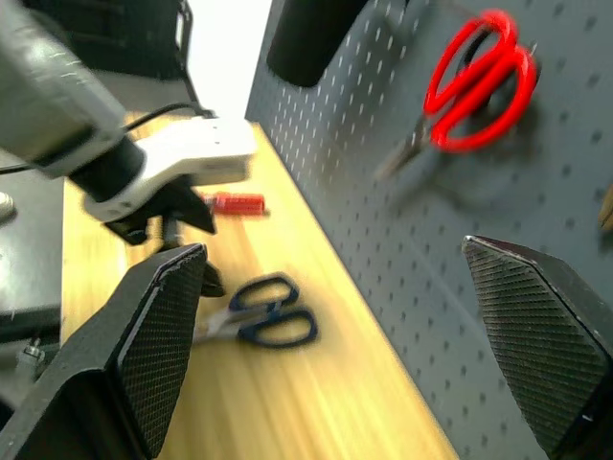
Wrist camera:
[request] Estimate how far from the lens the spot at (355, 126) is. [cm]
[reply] about 42.4 centimetres
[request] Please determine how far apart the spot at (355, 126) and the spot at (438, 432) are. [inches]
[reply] about 12.5 inches
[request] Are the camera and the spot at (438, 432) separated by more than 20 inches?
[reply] no
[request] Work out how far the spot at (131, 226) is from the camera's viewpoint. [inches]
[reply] about 10.9 inches
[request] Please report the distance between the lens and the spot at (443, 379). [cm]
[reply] about 34.0 centimetres
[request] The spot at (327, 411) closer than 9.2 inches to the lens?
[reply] no
